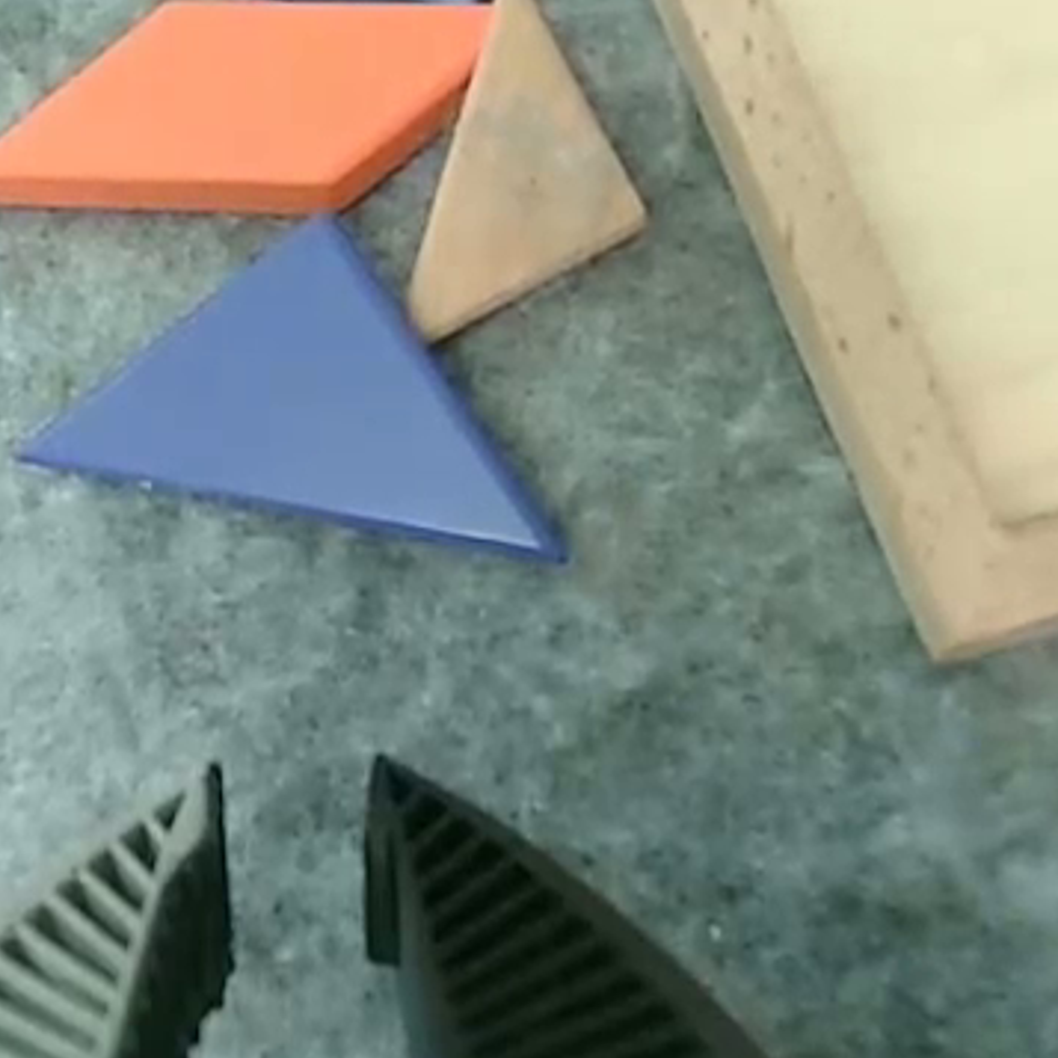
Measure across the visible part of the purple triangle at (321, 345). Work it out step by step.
True size ≈ 3.3 cm
Opposite edges: (290, 512), (343, 233)
Size in pixels = √((343 − 290)² + (512 − 233)²) = 284 px
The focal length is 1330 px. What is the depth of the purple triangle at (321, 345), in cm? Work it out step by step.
Distance from the camera = focal length × true size ÷ size in pixels = 1330 × 3.3 ÷ 284 = 15.5 cm
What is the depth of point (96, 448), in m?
0.160
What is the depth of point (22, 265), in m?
0.177
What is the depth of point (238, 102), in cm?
16.9
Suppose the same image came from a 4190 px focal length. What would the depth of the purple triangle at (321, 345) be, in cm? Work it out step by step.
Distance from the camera = focal length × true size ÷ size in pixels = 4190 × 3.3 ÷ 284 = 48.7 cm
